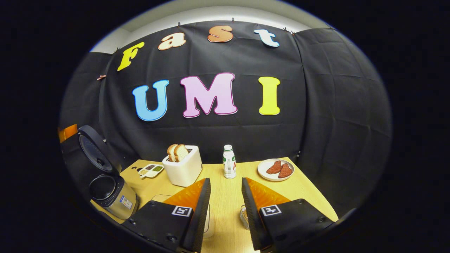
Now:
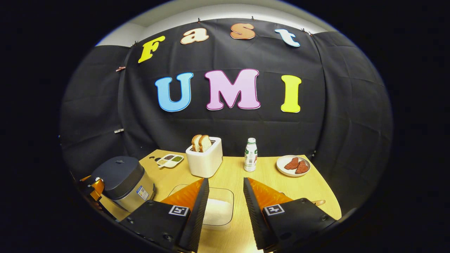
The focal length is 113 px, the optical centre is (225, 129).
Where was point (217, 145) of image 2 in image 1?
[194, 153]
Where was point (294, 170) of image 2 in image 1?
[276, 175]
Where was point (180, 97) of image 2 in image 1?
[157, 105]
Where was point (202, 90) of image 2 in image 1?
[178, 97]
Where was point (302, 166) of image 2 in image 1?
[286, 169]
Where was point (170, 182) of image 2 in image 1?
[152, 191]
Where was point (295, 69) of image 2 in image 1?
[273, 70]
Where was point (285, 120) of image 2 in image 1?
[264, 123]
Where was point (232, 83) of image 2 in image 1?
[207, 88]
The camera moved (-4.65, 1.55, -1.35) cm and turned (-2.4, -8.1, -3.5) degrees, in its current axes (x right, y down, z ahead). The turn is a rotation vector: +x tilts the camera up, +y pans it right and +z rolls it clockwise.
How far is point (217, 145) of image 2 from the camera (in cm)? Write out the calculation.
Same point in image 1: (194, 153)
Lens distortion: too large to triangulate
Estimated depth ≈ 58.8 cm
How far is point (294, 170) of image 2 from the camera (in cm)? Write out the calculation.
Same point in image 1: (276, 175)
Lens distortion: too large to triangulate
Estimated depth ≈ 48.6 cm
